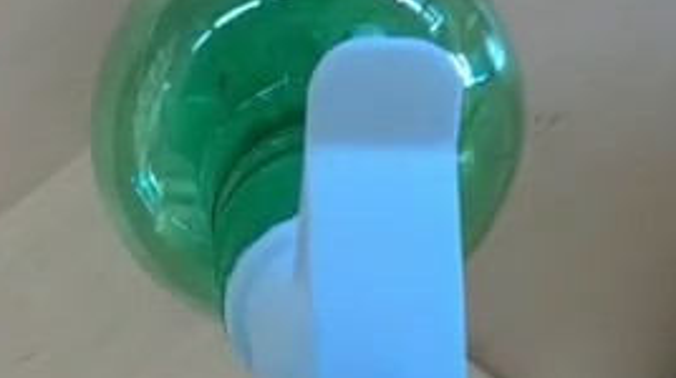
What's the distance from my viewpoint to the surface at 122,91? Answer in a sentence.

It's roughly 16.4 centimetres from the lens.

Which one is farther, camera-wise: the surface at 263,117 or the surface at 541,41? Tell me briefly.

Looks like the surface at 541,41.

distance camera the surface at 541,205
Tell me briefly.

Estimated at 25.4 centimetres.

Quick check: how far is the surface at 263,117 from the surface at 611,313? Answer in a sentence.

They're about 16.0 centimetres apart.

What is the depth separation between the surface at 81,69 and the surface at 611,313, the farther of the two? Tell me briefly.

By about 4.6 centimetres.

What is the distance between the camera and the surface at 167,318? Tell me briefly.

Approximately 24.7 centimetres.

